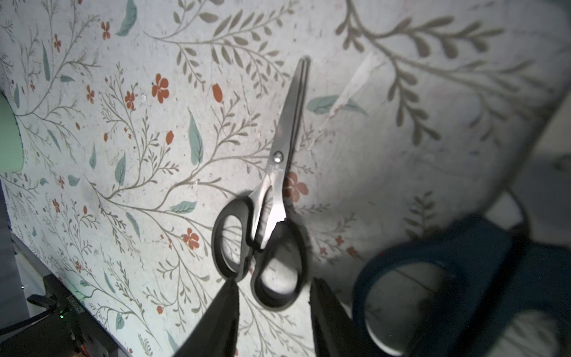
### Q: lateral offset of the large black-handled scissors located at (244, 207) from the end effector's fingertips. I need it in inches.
0.7 inches left

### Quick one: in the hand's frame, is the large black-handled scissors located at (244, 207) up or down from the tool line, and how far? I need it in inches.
1.0 inches up

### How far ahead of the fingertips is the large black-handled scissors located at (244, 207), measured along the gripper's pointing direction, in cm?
2.5 centimetres

